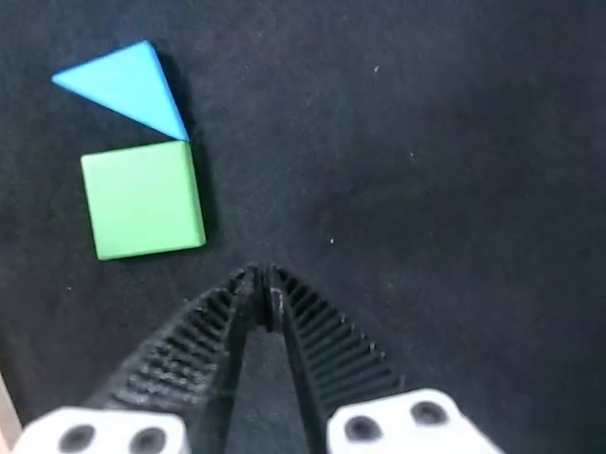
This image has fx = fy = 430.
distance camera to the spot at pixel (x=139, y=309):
15.3 cm
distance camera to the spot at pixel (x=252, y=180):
14.8 cm
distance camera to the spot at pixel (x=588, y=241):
14.4 cm
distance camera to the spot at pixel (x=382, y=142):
14.5 cm
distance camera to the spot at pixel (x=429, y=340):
14.8 cm
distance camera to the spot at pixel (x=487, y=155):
14.4 cm
